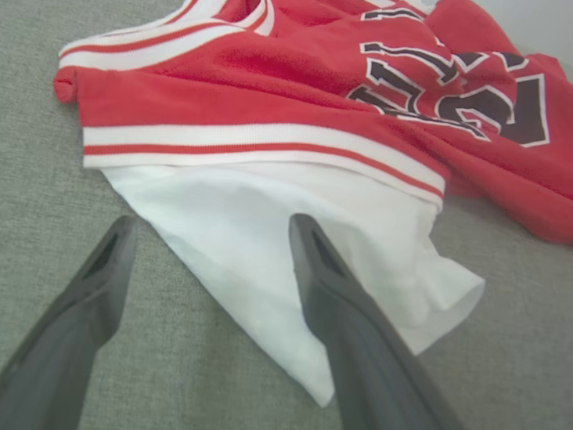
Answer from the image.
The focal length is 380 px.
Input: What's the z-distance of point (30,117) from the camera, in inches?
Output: 5.6in
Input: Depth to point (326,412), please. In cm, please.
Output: 13.5cm
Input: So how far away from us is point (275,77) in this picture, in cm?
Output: 18.3cm
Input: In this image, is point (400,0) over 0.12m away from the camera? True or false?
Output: True
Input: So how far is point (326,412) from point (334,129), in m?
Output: 0.113m
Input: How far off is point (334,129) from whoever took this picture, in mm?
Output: 176mm
